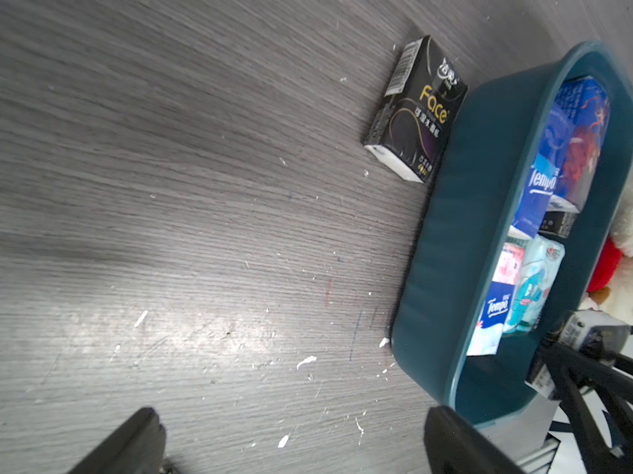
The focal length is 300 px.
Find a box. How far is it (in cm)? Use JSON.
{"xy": [424, 95], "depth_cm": 17.1}
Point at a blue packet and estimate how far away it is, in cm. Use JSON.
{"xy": [540, 185], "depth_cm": 18.5}
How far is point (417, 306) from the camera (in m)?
0.215
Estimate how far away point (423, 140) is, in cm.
17.8
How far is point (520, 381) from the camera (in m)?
0.264
